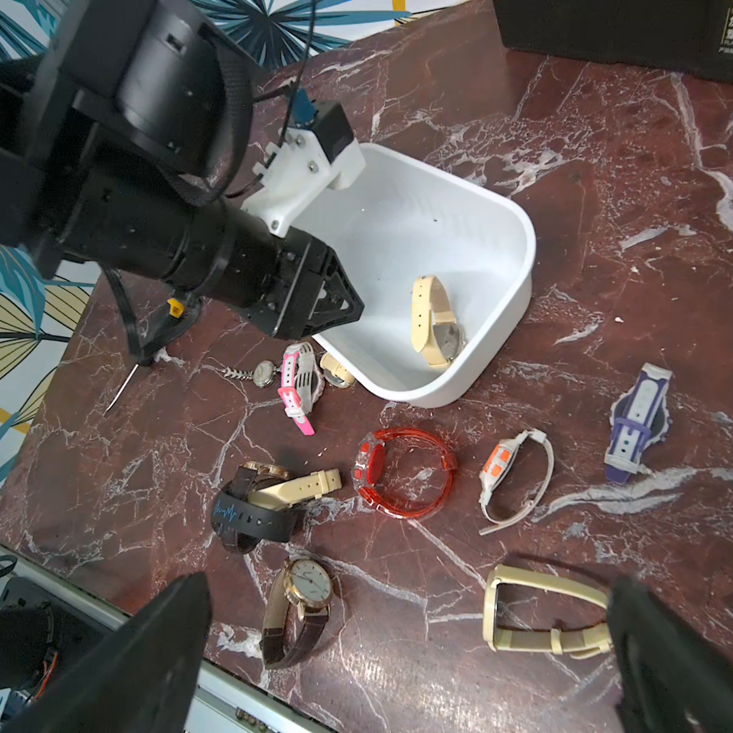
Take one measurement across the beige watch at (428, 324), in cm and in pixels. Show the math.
Real size ≈ 4.0 cm
Edges: (411, 332), (454, 313)
Apparent size = √((454 - 411)² + (332 - 313)²) = 47 px
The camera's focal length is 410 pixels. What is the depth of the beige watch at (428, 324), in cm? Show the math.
Depth = focal length · real size / apparent size = 410 · 4.0 / 47 = 34.9 cm
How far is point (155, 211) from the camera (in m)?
0.206
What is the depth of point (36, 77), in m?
0.170
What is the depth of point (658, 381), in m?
0.250
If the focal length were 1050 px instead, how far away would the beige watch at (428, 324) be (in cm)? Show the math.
Depth = focal length · real size / apparent size = 1050 · 4.0 / 47 = 89.4 cm
